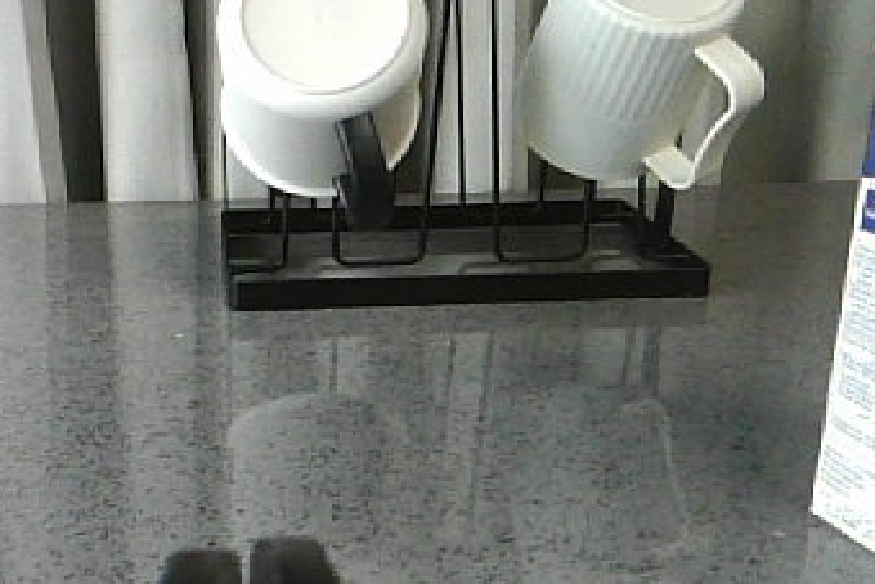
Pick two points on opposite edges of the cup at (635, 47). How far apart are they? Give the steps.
True size ≈ 9.8 cm
Endpoints: (543, 11), (761, 96)
Apparent size = sqrt((761 - 543)^2 + (96 - 11)^2) = 234 px
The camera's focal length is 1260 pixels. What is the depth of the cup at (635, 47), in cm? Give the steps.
Distance from the camera = focal length * true size / apparent size = 1260 * 9.8 / 234 = 52.8 cm
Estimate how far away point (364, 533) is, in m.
0.386
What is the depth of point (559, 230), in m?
0.689
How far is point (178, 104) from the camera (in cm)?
76.2
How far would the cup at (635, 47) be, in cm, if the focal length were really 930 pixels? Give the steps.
Distance from the camera = focal length * true size / apparent size = 930 * 9.8 / 234 = 38.9 cm
